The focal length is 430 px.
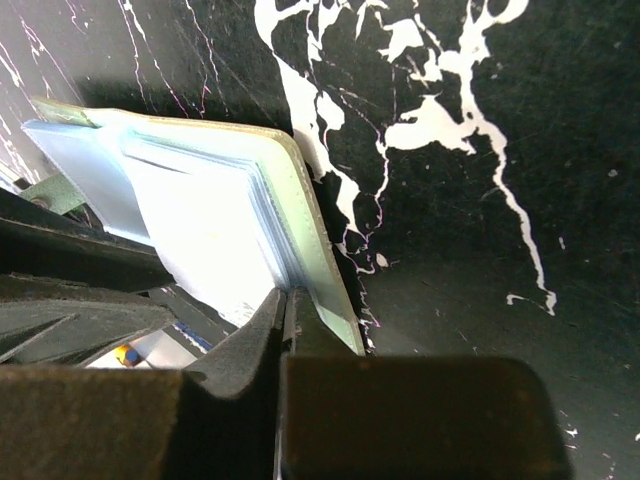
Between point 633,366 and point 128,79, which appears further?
point 128,79

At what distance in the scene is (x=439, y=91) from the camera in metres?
0.077

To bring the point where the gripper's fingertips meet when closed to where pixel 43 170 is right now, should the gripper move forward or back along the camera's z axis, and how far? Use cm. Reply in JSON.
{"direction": "forward", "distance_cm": 17.5}

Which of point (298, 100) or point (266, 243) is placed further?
point (266, 243)

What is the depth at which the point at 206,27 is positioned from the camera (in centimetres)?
10.5

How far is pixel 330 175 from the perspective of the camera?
0.111 meters

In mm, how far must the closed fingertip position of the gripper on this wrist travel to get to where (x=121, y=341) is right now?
74

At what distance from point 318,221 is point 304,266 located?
0.019 meters

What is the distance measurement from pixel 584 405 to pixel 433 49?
0.090 metres

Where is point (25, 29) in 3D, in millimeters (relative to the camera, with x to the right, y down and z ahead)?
(-122, -87, 175)

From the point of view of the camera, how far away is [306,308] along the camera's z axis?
4.63 inches

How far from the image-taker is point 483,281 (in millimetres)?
100

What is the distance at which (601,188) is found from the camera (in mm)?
70

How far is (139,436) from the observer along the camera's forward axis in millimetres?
30

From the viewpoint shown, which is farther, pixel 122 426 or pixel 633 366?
pixel 633 366

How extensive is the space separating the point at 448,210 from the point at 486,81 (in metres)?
0.030

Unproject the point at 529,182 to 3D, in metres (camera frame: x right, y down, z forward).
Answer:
(0.037, -0.010, 0.077)

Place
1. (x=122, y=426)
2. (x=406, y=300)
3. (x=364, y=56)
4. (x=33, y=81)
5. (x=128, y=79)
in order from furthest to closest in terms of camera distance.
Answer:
(x=33, y=81) → (x=128, y=79) → (x=406, y=300) → (x=364, y=56) → (x=122, y=426)

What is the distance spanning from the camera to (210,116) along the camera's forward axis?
0.128m

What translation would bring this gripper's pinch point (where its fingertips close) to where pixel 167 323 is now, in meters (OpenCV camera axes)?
(-0.049, 0.014, 0.020)

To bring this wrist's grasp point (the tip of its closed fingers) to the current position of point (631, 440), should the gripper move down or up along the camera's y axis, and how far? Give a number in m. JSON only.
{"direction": "down", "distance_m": 0.028}

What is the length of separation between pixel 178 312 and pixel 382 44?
0.298m

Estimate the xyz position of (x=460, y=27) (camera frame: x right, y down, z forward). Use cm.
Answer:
(2.2, -3.3, 6.8)

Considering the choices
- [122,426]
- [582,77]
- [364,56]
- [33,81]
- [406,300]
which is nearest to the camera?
[122,426]

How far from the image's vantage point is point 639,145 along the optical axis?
0.062m

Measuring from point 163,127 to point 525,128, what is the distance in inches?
4.02

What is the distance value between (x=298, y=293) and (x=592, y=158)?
0.085m
